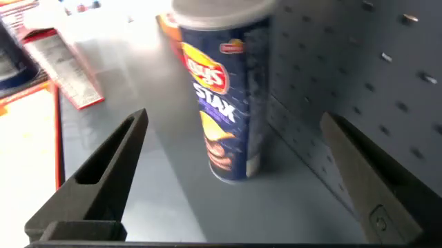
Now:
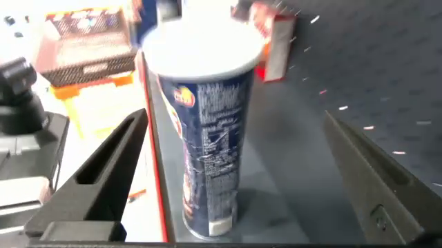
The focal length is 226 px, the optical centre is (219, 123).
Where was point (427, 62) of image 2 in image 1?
[313, 47]
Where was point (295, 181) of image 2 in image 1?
[214, 191]
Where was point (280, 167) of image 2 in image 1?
[199, 176]
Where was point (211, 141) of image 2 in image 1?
moved
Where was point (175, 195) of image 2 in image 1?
hidden
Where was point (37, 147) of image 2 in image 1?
out of view
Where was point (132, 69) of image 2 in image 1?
hidden
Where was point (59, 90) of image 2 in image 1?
out of view
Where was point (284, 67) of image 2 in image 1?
hidden
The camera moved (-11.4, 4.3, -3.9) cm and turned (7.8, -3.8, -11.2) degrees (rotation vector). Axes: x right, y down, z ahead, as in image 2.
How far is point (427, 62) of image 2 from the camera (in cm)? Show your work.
Same point in image 1: (313, 47)
Lens distortion: small
With the camera's turn undone = (313, 47) rotated by (-7.8, 3.8, 11.2) degrees = (338, 99)
Shift in x = 338 - 427 = -89 px
Pixels from centre = 338 - 219 = 119 px
Depth = (focal length * move right - pixels from centre * move ahead) / shift = (226 * (-11.4) - 119 * (-3.9)) / (-89) = (-2576.4 - (-464.1)) / (-89) = -2112.3 / (-89) = 23.7 cm
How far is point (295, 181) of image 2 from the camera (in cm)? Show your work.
Same point in image 1: (214, 191)
Lens distortion: small
With the camera's turn undone = (214, 191) rotated by (-7.8, 3.8, 11.2) degrees = (212, 225)
Shift in x = 212 - 295 = -83 px
Pixels from centre = 212 - 219 = -7 px
Depth = (focal length * move right - pixels from centre * move ahead) / shift = (226 * (-11.4) - (-7) * (-3.9)) / (-83) = (-2576.4 - 27.3) / (-83) = -2603.7 / (-83) = 31.4 cm
